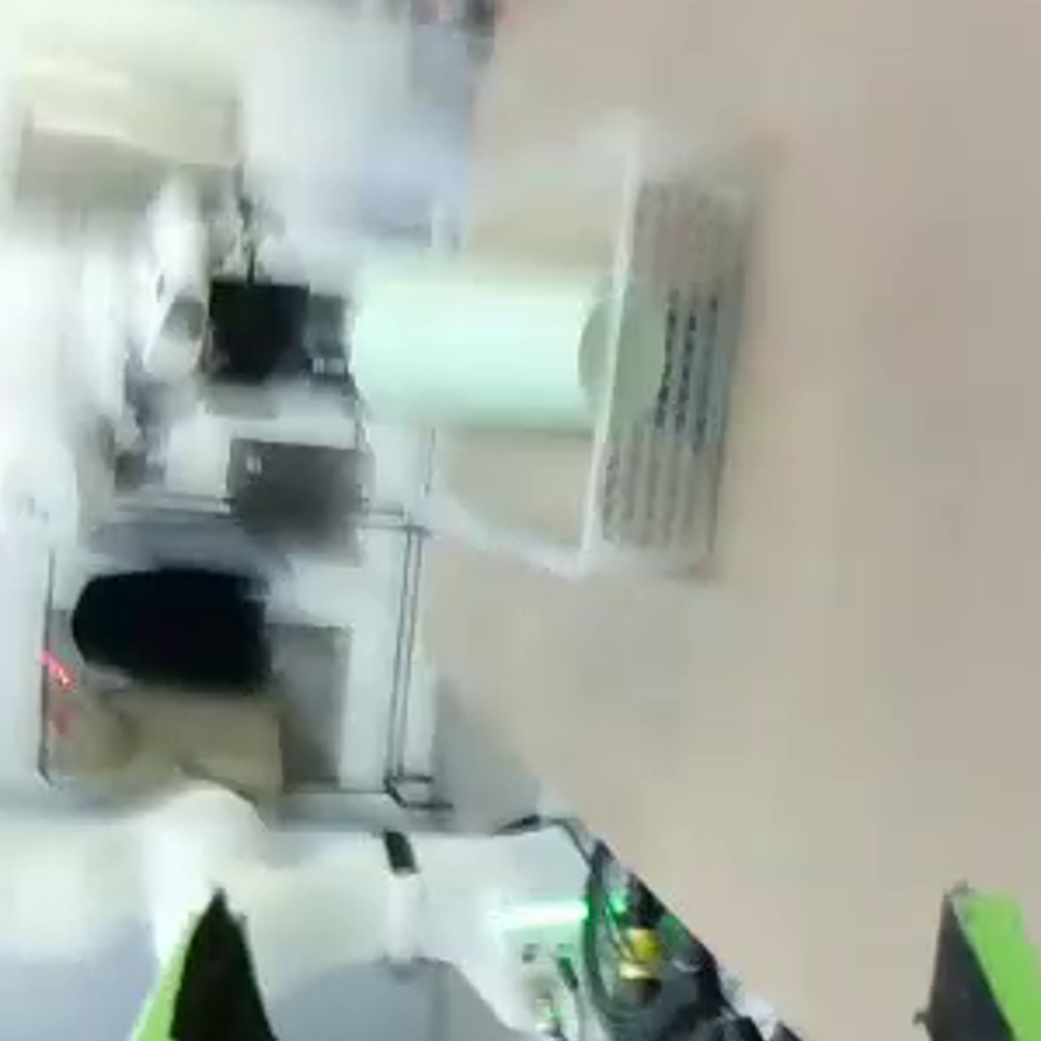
Please work out how wide the mint cup @ 475,342 is. 7.8 centimetres
the depth at the basket @ 652,381? 59.0 centimetres
Along the viewing direction, how far away is the mint cup @ 475,342? 61.4 centimetres
